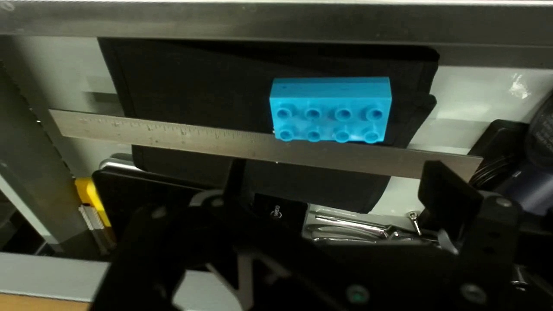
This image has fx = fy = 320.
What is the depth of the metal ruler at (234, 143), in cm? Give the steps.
True size ≈ 30.9 cm
Opposite edges: (56, 124), (474, 170)
Apparent size = √((474 − 56)² + (170 − 124)²) = 421 px
Distance from the camera = focal length × true size ÷ apparent size = 320 × 30.9 ÷ 421 = 23.5 cm
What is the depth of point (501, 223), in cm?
9.7
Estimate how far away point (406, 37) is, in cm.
13.5
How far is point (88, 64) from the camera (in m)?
0.24
